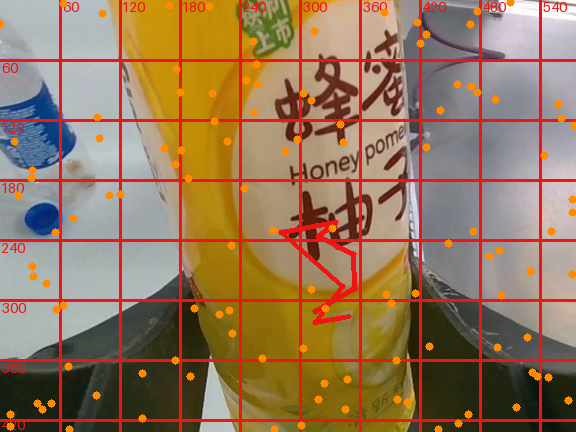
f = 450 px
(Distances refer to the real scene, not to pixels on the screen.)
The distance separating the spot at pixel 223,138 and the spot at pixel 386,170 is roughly 3.5cm.
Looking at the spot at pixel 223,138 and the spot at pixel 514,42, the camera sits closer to the spot at pixel 223,138.
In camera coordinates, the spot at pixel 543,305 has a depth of 43.9cm.
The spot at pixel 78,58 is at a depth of 56.5cm.
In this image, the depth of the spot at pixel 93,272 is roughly 43.1cm.
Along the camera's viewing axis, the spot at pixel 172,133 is 8.8cm out.
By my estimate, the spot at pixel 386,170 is 9.4cm from the camera.
